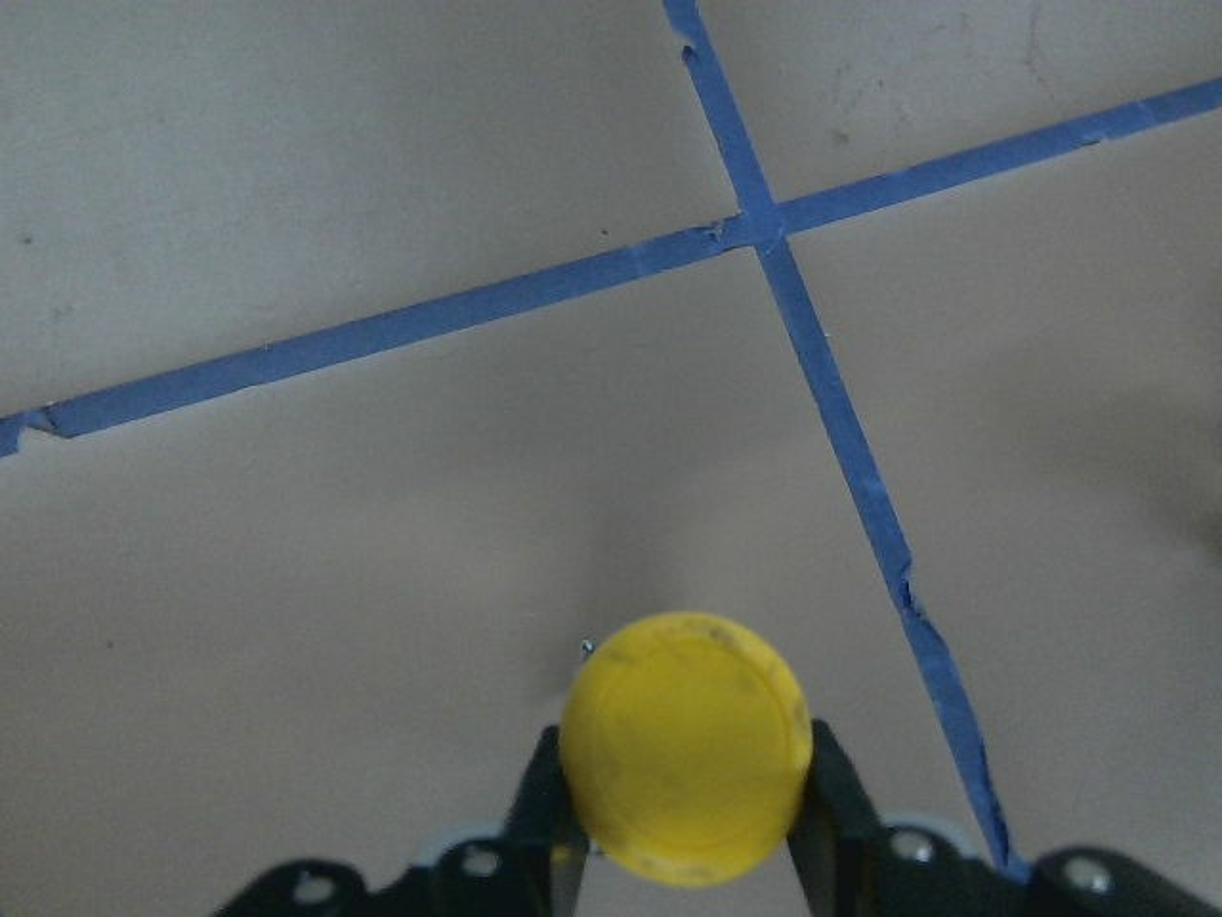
Judging by the image, how wide do you think the yellow button seen at x=684, y=726 is? I need it in centimetres. A rough figure will do. -> 4 centimeters
